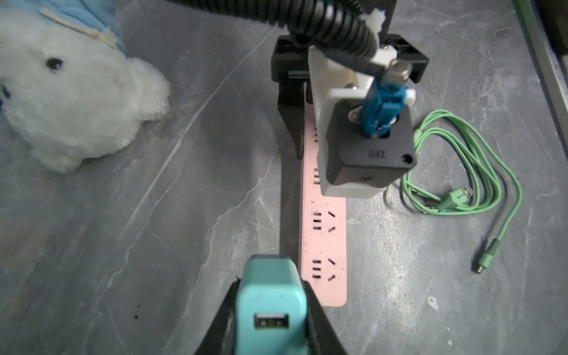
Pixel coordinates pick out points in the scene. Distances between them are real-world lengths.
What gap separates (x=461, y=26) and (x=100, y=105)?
1.470 ft

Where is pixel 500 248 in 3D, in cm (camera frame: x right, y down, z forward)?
(24.6, 7.1, 21.5)

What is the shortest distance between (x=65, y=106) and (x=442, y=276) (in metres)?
0.387

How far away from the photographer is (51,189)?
0.781ft

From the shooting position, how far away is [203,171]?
239 mm

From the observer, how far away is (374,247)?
0.714 ft

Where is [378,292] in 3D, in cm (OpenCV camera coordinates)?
(11.0, 11.2, 20.8)

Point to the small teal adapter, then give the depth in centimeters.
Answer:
[270,314], 7.0 centimeters

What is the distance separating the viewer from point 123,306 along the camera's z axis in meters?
0.210

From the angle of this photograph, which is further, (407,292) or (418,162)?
(418,162)

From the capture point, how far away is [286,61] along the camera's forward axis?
0.457ft

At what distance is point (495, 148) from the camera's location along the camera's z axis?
0.783ft

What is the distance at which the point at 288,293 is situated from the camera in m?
0.071

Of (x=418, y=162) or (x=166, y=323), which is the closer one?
(x=166, y=323)

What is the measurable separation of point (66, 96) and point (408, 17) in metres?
0.407

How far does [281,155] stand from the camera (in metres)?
0.241

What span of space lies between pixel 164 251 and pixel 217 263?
6.0 centimetres

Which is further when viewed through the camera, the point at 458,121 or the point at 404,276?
the point at 458,121
